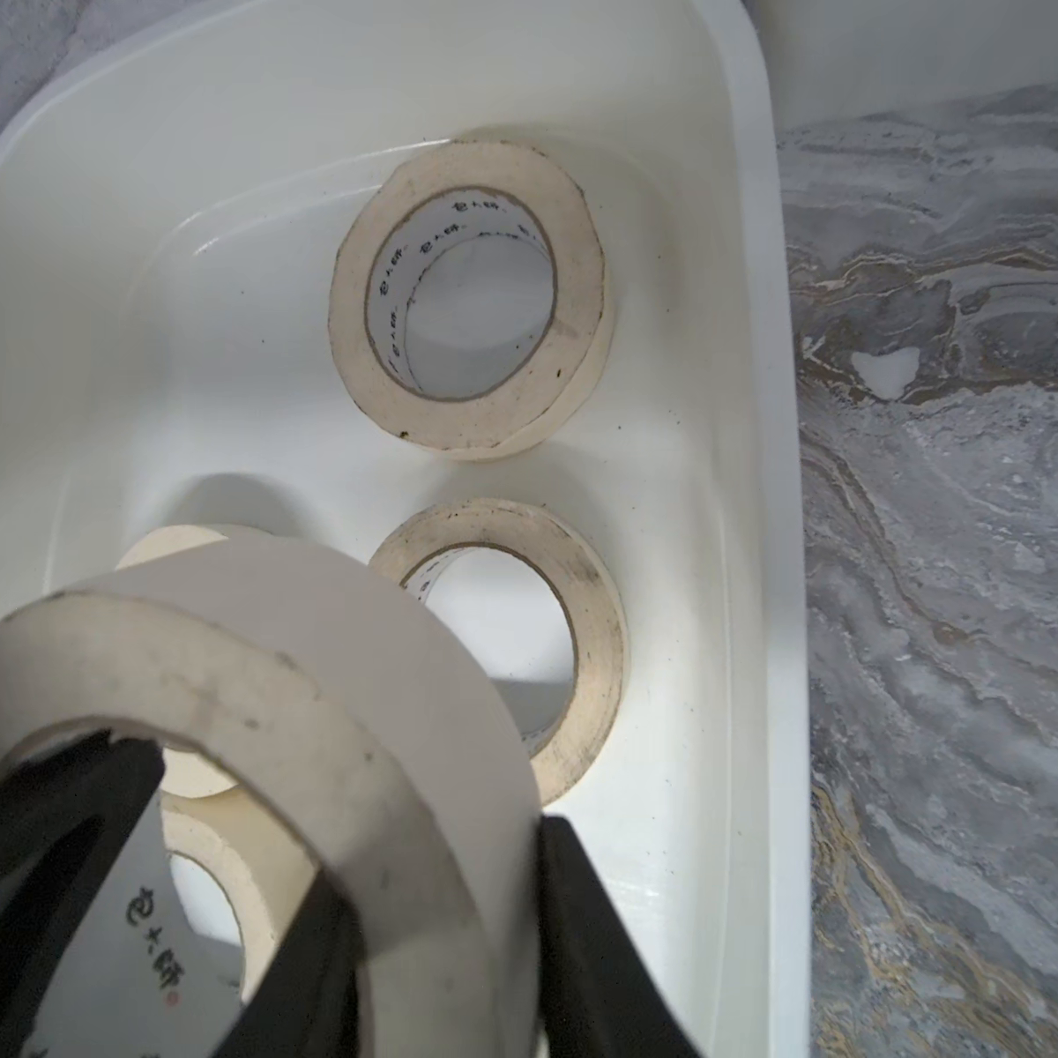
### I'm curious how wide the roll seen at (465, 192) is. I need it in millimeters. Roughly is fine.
roughly 119 millimetres

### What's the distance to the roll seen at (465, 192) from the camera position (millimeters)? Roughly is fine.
The camera is 243 millimetres from the roll seen at (465, 192).

